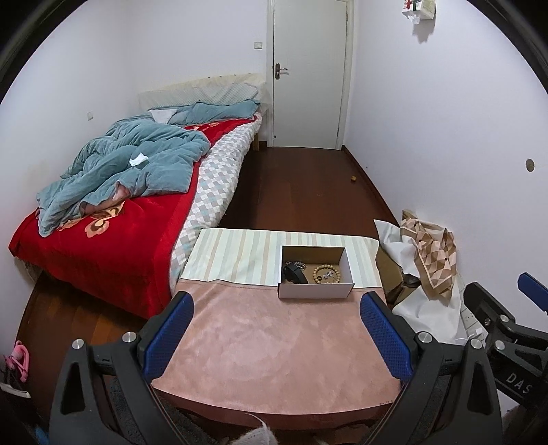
Please tell me the depth of the white cardboard box at 315,289 as seen from the camera. In cm, please.
47.9
Please report the distance between the lens and the bed at 113,219. In cm, please.
65.7
What's the distance between the spot at 119,326 and the bed at 113,219 in cm?
59.4
I need to know which of the spot at 433,289 and the pink cloth at 274,346 is farther from the camera.
spot at 433,289
Could you work out the distance between the white cardboard box at 315,289 and the spot at 311,331 in cm?
10.2
The shut white door at 308,72 or the spot at 381,120, which one's closer?
spot at 381,120
Estimate the distance between the camera and the spot at 311,331. In cm, please.
45.2
